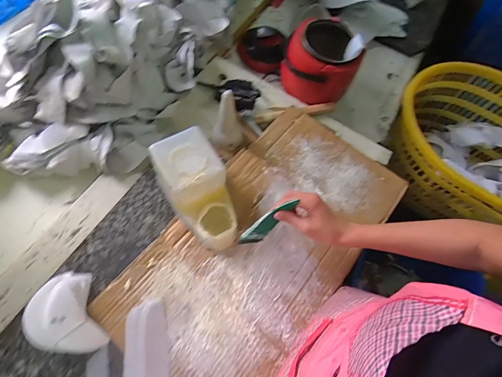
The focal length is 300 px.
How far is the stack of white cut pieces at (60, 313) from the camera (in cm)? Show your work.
Edge pixels: (23, 333), (106, 333)
True size ≈ 13.9 cm
Size in pixels = 106 - 23 = 83 px
Depth = focal length × true size / size in pixels = 300 × 13.9 / 83 = 50.2 cm
